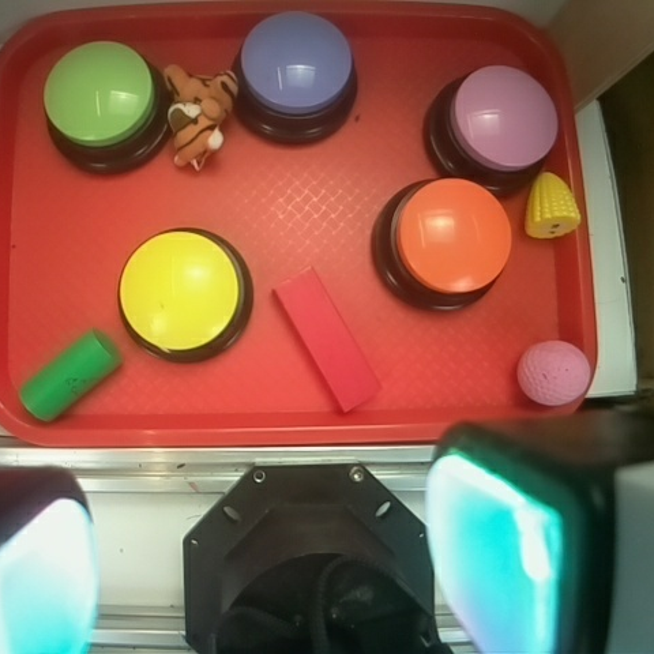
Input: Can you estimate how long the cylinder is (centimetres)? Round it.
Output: 7 centimeters
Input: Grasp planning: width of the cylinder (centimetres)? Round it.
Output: 3 centimeters
